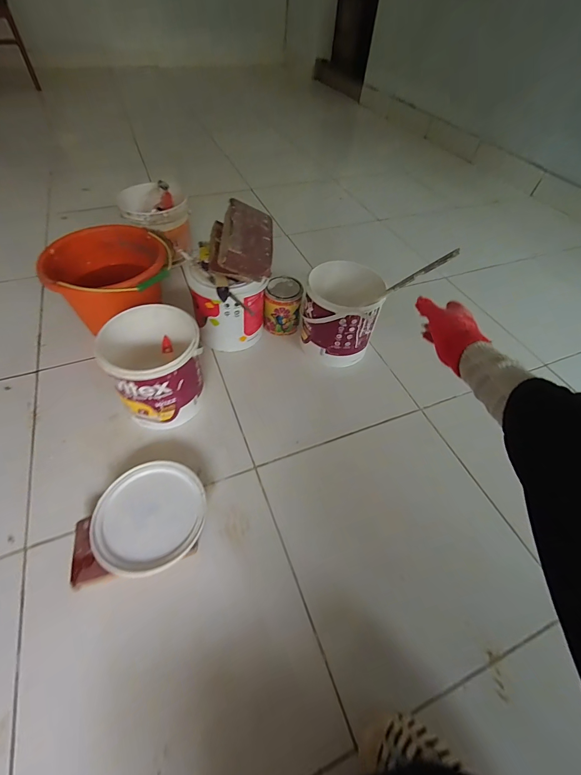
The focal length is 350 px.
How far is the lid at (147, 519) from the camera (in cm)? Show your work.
Opposite edges: (90, 519), (205, 519)
True size ≈ 19.1 cm
Size in pixels = 205 - 90 = 115 px
Depth = focal length × true size / size in pixels = 350 × 19.1 / 115 = 58.1 cm
